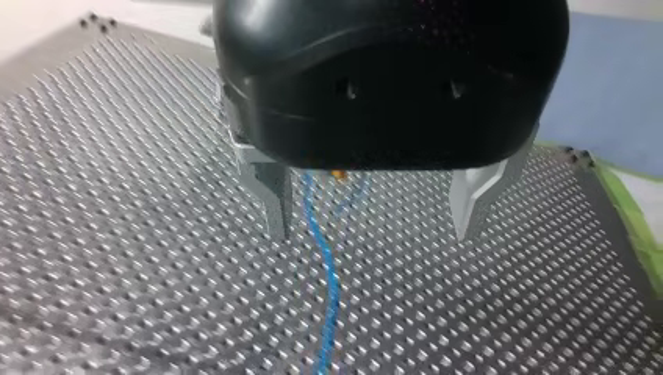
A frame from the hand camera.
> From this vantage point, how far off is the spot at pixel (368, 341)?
~38.1 cm
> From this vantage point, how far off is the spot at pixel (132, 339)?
~33.3 cm
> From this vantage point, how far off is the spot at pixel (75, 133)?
~49.6 cm
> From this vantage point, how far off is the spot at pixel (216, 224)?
~44.1 cm
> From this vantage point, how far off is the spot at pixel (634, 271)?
~55.0 cm
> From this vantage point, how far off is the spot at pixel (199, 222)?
~43.7 cm
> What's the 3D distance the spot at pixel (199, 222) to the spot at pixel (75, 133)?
~18.0 cm
